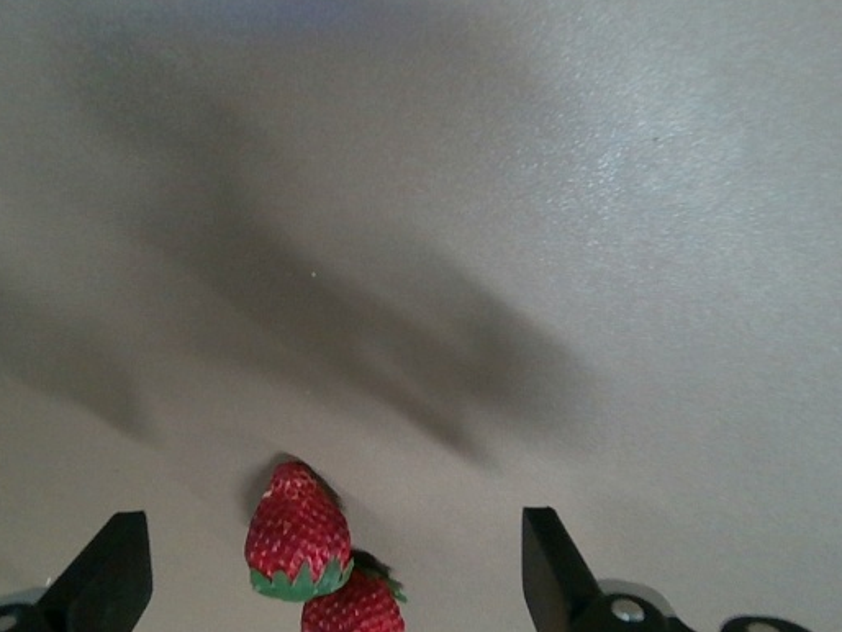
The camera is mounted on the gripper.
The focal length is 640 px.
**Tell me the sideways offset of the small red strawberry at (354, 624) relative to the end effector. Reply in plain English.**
0.4 cm to the right or so.

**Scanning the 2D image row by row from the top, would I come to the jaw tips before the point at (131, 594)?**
Yes.

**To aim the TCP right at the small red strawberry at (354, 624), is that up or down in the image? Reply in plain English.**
Camera frame says down.

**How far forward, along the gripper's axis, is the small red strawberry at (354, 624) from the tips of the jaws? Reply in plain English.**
About 1.3 cm, forward only.

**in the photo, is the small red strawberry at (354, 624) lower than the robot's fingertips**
Yes.

